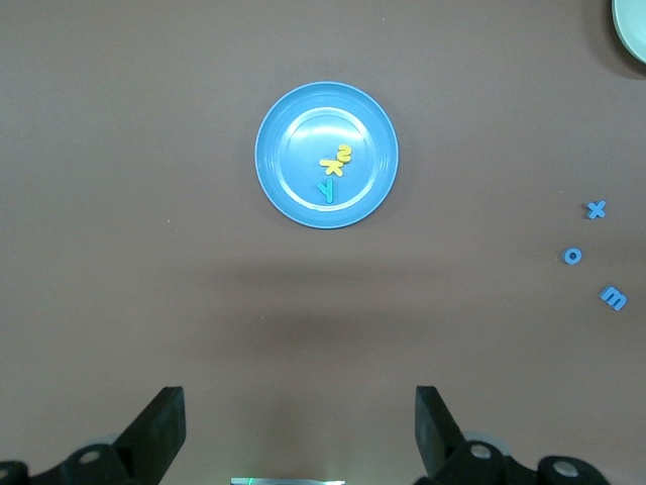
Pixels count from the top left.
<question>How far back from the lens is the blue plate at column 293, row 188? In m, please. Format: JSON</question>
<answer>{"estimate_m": 0.562}</answer>
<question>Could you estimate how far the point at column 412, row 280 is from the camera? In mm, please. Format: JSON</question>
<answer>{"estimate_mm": 595}</answer>
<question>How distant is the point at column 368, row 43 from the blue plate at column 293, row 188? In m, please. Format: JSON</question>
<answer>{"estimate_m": 0.224}</answer>
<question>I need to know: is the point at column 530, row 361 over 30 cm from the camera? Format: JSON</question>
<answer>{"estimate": true}</answer>
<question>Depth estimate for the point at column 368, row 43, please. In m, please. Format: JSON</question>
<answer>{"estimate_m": 0.536}</answer>
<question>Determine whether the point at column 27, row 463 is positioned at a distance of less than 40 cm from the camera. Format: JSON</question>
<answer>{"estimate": false}</answer>
